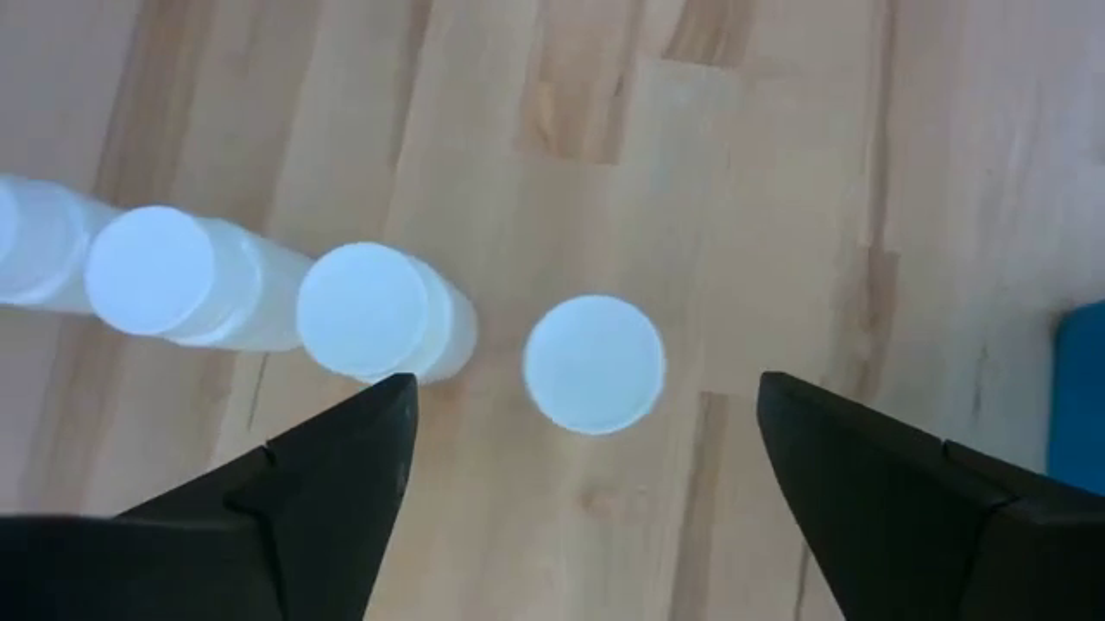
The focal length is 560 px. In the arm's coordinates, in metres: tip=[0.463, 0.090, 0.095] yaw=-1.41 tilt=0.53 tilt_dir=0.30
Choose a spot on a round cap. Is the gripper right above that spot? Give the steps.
Round cap: pixel (593, 364)
Where the gripper would land: (603, 400)
Gap right in the image ~ -0.003 m
Gap up in the image ~ 0.010 m
Image right, in the arm's axes = (cos(yaw), sin(yaw)) = (cos(-1.41), sin(-1.41)) = (0.160, -0.987)
Image up, in the arm's axes = (-sin(yaw), cos(yaw)) = (0.987, 0.160)
Move = gap right * image right + gap up * image up = -0.003 * (0.160, -0.987) + 0.010 * (0.987, 0.160) = (0.009, 0.005) m
Goal = tip + move = (0.463, 0.090) + (0.009, 0.005) = (0.472, 0.095) m
Distance to move = sqrt(0.009**2 + 0.005**2) = 0.010 m
Lined up (within 0.02 m)? 0.010 < 0.02, so yes
